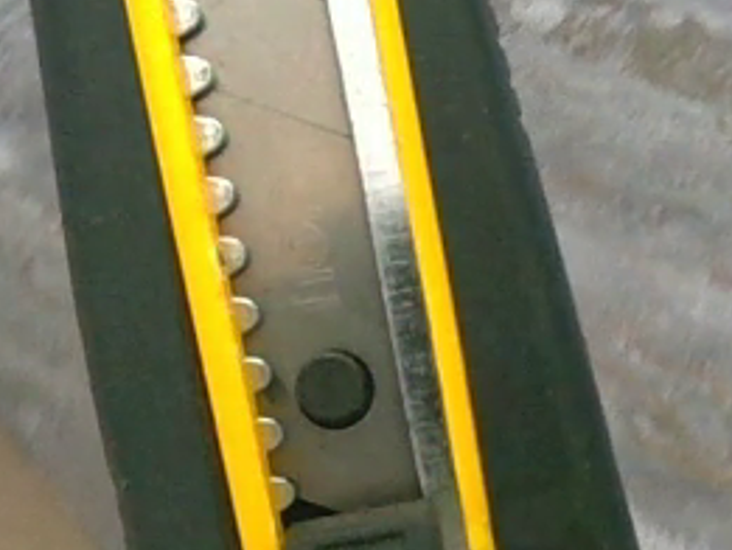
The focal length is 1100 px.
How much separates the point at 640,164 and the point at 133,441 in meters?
0.27

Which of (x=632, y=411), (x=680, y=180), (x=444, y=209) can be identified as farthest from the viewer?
(x=680, y=180)

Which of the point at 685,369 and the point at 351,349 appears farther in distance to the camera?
the point at 685,369

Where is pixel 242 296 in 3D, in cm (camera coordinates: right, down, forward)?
(-0.8, 0.2, 7.5)

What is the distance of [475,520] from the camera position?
0.234 ft

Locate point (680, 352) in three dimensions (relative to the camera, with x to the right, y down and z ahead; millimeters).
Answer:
(84, 21, 288)

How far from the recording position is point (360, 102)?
0.07 meters

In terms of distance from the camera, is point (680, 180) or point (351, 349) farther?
point (680, 180)

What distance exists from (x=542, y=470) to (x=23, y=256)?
30.3 cm

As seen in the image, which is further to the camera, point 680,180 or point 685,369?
point 680,180

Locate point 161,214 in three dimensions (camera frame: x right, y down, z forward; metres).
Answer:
(-0.013, -0.004, 0.073)

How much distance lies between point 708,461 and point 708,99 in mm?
112

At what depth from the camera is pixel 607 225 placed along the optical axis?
310 mm

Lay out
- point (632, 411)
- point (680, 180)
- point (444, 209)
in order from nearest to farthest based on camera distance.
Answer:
point (444, 209) → point (632, 411) → point (680, 180)

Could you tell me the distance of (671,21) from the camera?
1.109ft

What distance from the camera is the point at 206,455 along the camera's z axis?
71 mm

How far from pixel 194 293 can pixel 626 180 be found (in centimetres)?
25.9

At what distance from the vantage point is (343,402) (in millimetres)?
73

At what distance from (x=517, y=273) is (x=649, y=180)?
254 mm

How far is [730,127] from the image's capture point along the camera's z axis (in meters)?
0.32

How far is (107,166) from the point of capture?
0.07 metres

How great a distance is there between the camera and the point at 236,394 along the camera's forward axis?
0.238 ft

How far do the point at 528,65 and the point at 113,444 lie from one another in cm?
28.8
